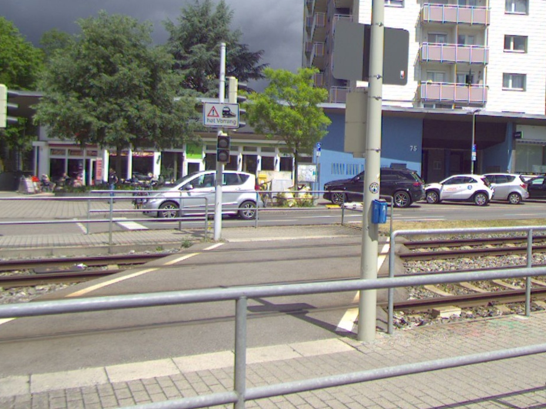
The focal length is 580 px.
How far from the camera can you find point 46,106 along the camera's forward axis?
1107 inches

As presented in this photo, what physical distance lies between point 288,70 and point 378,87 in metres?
19.7

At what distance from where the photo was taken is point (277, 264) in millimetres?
8956

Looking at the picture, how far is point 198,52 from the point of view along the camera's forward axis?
5827 cm

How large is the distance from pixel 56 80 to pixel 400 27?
2756 cm

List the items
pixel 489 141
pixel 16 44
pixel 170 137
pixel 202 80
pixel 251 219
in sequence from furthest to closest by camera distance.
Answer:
pixel 202 80
pixel 16 44
pixel 489 141
pixel 170 137
pixel 251 219

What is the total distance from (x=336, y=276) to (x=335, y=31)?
13.1 ft

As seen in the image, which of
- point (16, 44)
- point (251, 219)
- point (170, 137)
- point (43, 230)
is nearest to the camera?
point (43, 230)

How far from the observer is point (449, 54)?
134 feet

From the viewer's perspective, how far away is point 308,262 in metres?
9.25

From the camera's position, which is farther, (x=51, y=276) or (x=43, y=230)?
(x=43, y=230)

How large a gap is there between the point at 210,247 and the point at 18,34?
158ft

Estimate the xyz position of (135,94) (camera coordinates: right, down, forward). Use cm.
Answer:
(-678, -527, 2925)

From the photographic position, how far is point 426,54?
40783 millimetres

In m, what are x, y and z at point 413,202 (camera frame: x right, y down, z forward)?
(6.74, -0.11, 27.17)

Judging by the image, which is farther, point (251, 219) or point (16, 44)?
point (16, 44)

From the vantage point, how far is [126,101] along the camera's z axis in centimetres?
2881

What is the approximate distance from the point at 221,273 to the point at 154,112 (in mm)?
21933

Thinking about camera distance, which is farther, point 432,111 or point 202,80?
point 202,80

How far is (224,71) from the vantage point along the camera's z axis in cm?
6216

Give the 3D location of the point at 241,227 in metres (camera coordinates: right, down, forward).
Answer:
(-0.71, 0.51, 13.99)

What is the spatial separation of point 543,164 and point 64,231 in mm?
35097

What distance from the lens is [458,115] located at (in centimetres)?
3831
